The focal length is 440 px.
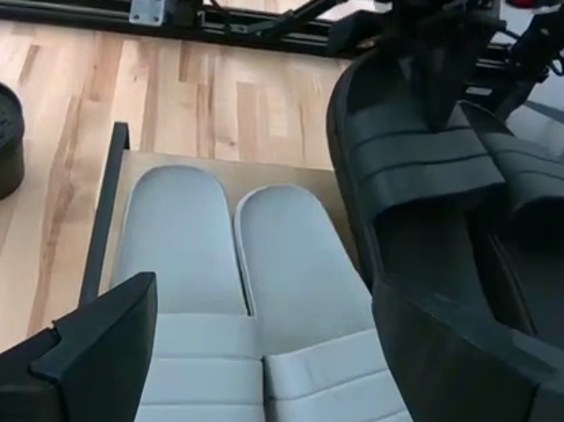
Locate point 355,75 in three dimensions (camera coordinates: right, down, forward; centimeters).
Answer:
(5.7, -10.8, 36.1)

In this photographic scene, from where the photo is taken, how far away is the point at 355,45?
385 mm

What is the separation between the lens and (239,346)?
27.0 centimetres

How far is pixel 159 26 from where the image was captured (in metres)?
0.67

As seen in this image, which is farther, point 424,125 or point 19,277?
point 19,277

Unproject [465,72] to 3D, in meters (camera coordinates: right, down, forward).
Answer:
(0.128, -0.098, 0.329)

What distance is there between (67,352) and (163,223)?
26.7 cm

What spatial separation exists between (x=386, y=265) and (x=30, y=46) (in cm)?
59.6

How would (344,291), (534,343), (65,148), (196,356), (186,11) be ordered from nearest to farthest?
(534,343)
(196,356)
(344,291)
(65,148)
(186,11)

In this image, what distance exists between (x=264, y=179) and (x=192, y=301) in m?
0.14

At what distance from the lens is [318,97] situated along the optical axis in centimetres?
70.1

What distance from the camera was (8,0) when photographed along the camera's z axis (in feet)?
2.06

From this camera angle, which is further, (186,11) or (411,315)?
(186,11)

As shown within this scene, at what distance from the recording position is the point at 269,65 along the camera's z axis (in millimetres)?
711

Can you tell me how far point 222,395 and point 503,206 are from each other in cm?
25.7

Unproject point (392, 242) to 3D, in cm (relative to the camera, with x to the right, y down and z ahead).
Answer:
(7.8, 2.3, 33.1)

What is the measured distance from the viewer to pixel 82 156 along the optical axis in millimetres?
531

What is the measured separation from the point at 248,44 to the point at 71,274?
1.530ft

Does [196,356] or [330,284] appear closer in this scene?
[196,356]

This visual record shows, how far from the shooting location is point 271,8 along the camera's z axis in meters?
0.78

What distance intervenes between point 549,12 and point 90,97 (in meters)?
0.72

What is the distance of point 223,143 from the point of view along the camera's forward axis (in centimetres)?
60.3

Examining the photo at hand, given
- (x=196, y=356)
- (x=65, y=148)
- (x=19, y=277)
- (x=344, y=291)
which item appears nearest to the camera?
(x=196, y=356)
